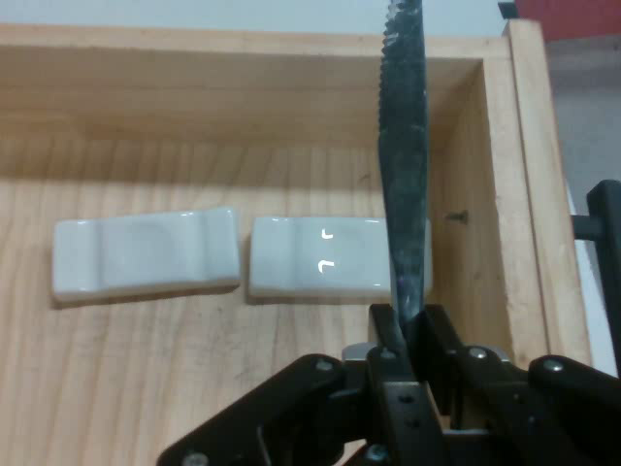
> How far are the serrated blade seen at (406, 155) and the spot at pixel (468, 354) from each other?
6.3 centimetres
> Please report the distance between the lens and the serrated blade seen at (406, 155).
17.4 centimetres
> The spot at pixel (211, 280) and the spot at pixel (468, 354): which of them is farther from the lens?
the spot at pixel (211, 280)
> Does the spot at pixel (43, 82) appear deeper in the image than the spot at pixel (512, 395)?
yes
> Estimate the true distance between the spot at pixel (18, 30) and the spot at pixel (212, 298).
17.4 centimetres
